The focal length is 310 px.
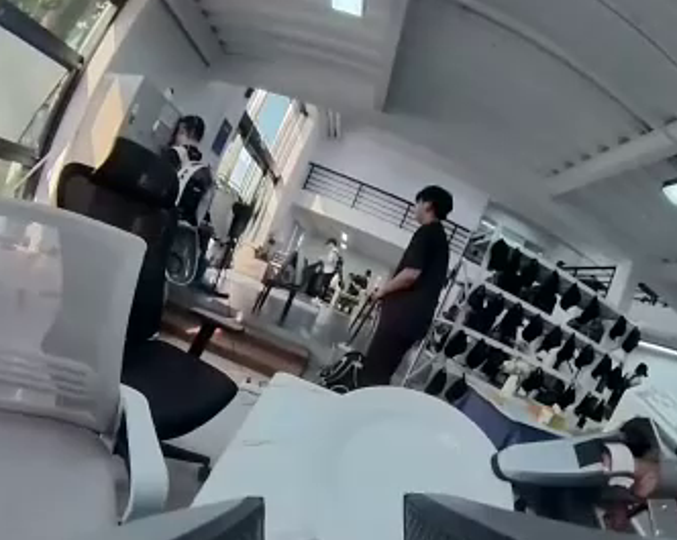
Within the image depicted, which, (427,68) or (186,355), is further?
(427,68)

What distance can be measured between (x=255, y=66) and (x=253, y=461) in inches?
153.59

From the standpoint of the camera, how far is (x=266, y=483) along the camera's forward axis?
228 mm

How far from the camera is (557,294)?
2.57 meters

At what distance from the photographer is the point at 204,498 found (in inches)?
7.23

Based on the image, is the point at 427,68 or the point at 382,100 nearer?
the point at 427,68

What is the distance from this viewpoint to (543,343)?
8.228 ft

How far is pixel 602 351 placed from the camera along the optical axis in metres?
2.45

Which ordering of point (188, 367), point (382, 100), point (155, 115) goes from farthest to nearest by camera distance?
point (382, 100) > point (155, 115) > point (188, 367)

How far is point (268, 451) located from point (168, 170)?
112.0cm

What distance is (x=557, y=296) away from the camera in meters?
2.59

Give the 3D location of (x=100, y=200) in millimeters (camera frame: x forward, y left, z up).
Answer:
(845, 734, 253)

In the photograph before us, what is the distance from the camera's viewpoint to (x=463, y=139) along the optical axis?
3.13 m

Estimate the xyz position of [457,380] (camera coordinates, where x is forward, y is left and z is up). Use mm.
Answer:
(2425, -1035, -908)

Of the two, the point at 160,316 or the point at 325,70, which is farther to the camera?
the point at 325,70

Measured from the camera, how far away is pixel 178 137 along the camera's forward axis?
253.8 cm

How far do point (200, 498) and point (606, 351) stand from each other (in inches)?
142.87

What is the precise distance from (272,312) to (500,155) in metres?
3.17

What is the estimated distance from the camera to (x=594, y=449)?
15.6cm

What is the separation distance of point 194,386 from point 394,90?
10.277ft

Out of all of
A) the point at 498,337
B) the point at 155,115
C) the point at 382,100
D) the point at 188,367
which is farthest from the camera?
the point at 382,100

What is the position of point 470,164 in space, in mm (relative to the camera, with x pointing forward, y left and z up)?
(3143, -1350, 1140)

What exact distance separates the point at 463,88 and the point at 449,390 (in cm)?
261.0
